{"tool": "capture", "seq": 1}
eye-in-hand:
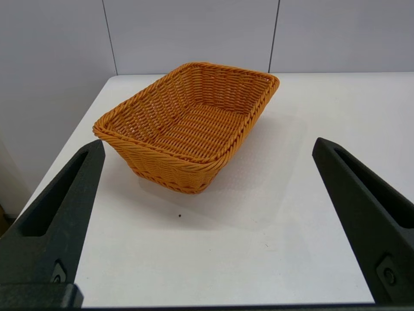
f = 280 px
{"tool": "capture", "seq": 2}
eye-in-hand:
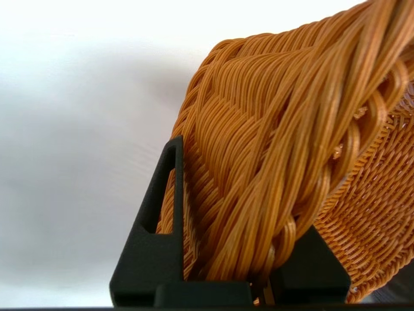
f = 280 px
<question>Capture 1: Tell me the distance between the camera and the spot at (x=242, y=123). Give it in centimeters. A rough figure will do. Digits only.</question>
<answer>38</answer>
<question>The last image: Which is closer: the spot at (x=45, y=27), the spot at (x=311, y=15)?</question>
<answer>spot at (x=45, y=27)</answer>
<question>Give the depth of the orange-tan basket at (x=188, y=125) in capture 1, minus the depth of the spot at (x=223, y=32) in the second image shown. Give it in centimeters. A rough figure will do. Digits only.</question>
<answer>27</answer>
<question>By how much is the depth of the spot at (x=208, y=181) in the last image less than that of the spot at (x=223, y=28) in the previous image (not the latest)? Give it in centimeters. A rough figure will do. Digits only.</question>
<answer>55</answer>
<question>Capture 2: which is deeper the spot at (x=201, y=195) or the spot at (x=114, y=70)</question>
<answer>spot at (x=114, y=70)</answer>
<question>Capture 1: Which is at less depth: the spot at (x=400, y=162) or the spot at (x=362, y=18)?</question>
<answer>spot at (x=400, y=162)</answer>
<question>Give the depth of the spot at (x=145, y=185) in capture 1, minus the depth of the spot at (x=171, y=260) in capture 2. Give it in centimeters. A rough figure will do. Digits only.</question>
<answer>33</answer>
